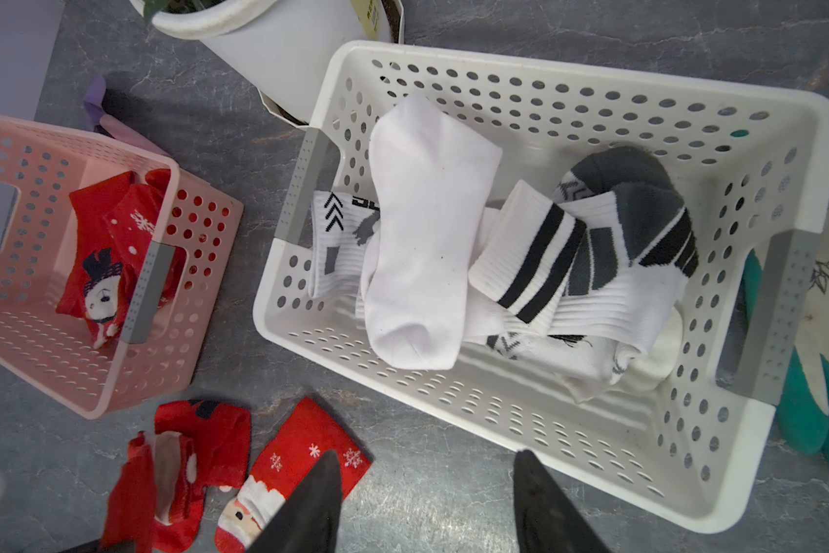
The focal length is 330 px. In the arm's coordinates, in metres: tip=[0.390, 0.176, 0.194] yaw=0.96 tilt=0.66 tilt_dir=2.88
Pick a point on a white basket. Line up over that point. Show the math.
White basket: at (745, 145)
Where the gripper would land: (477, 393)
Gap right in the image ≈ 0.162 m
Gap up in the image ≈ 0.143 m
Image right, in the arm's axes = (cos(yaw), sin(yaw)) = (cos(0.96), sin(0.96)) = (0.574, 0.819)
Image up, in the arm's axes = (-sin(yaw), cos(yaw)) = (-0.819, 0.574)
Move = gap right * image right + gap up * image up = 0.162 * (0.574, 0.819) + 0.143 * (-0.819, 0.574) = (-0.024, 0.215) m
Target = tip + move = (0.390, 0.176) + (-0.024, 0.215) = (0.366, 0.391) m
Length of the move = sqrt((-0.024)^2 + 0.215^2) = 0.216 m
Lined up to begin with (within 0.02 m)? 0.216 >= 0.02, so no
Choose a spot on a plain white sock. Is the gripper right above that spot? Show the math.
Plain white sock: at (433, 161)
Where the gripper would land: (477, 393)
Gap right in the image ≈ -0.024 m
Gap up in the image ≈ 0.146 m
Image right, in the arm's axes = (cos(yaw), sin(yaw)) = (cos(0.96), sin(0.96)) = (0.574, 0.819)
Image up, in the arm's axes = (-sin(yaw), cos(yaw)) = (-0.819, 0.574)
Move = gap right * image right + gap up * image up = -0.024 * (0.574, 0.819) + 0.146 * (-0.819, 0.574) = (-0.133, 0.064) m
Target = tip + move = (0.390, 0.176) + (-0.133, 0.064) = (0.257, 0.240) m
Length of the move = sqrt((-0.133)^2 + 0.064^2) = 0.148 m
Lined up (within 0.02 m)? 0.148 >= 0.02, so no
